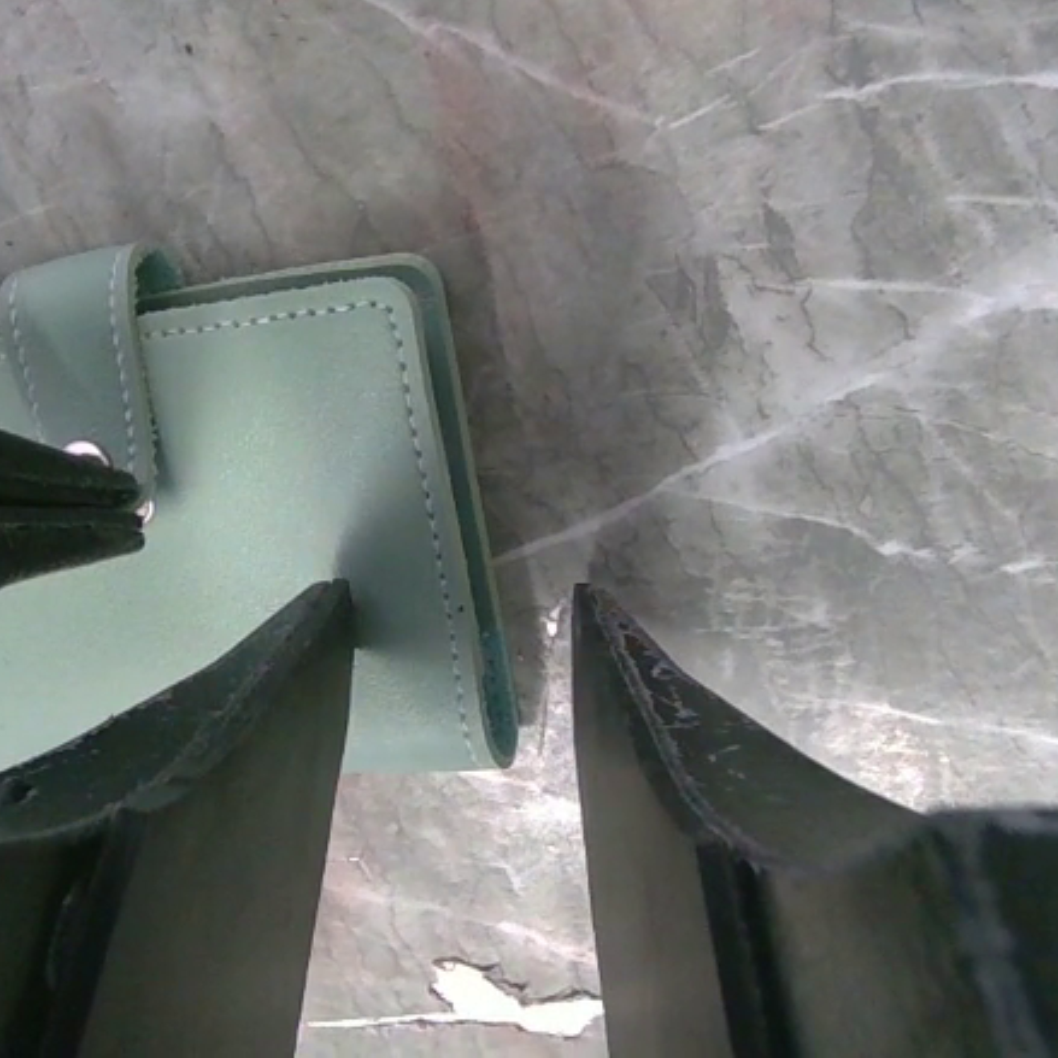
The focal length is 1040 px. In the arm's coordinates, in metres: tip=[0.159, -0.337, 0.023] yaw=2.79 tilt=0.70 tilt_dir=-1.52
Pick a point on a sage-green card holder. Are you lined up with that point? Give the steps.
Sage-green card holder: at (261, 389)
Going straight down, the gripper lands at: (460, 608)
Error right in the image ≈ -0.027 m
Error up in the image ≈ 0.031 m
Image right, in the arm's axes = (cos(yaw), sin(yaw)) = (cos(2.79), sin(2.79)) = (-0.939, 0.344)
Image up, in the arm's axes = (-sin(yaw), cos(yaw)) = (-0.344, -0.939)
Move = error right × image right + error up × image up = -0.027 × (-0.939, 0.344) + 0.031 × (-0.344, -0.939) = (0.015, -0.038) m
New position = tip + move = (0.159, -0.337) + (0.015, -0.038) = (0.174, -0.375) m
Distance to move = √(0.015² + (-0.038)²) = 0.041 m
Lined up (within 0.02 m)? 0.041 ≥ 0.02, so no
